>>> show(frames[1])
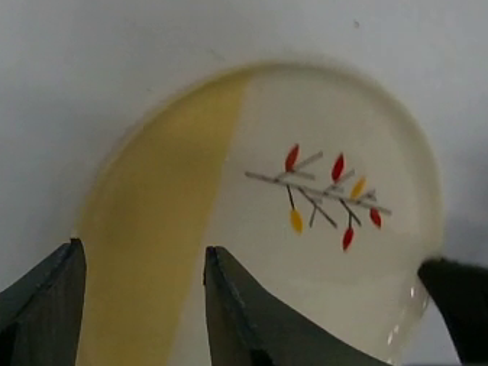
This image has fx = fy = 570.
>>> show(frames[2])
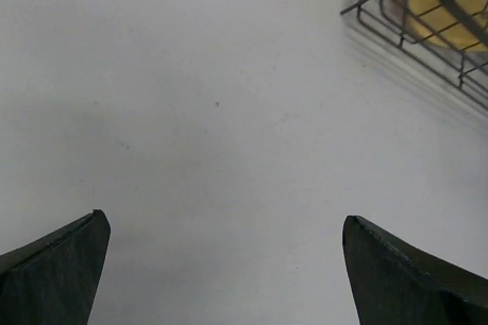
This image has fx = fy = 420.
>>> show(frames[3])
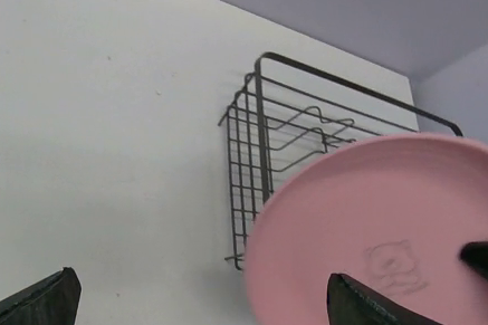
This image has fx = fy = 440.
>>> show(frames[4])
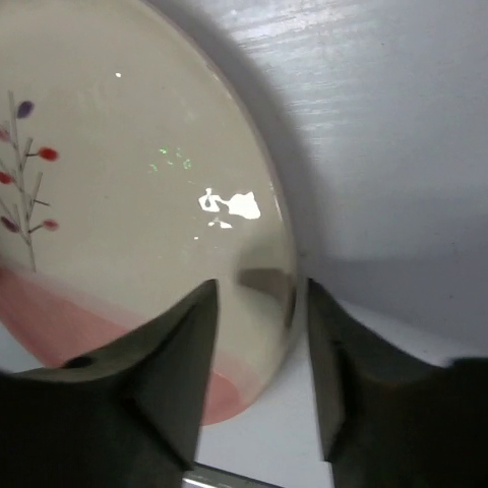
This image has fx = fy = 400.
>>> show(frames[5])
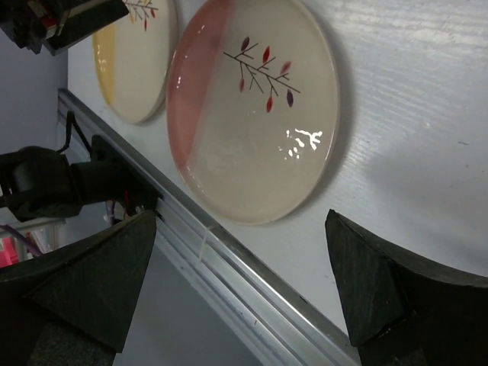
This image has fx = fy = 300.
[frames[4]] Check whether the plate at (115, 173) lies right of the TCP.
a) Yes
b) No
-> b)
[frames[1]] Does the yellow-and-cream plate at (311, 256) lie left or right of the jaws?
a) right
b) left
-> a)
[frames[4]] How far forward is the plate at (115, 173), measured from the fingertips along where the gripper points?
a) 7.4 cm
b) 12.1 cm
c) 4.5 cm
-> c)
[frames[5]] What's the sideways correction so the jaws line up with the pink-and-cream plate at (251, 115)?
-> Right 0.6 cm
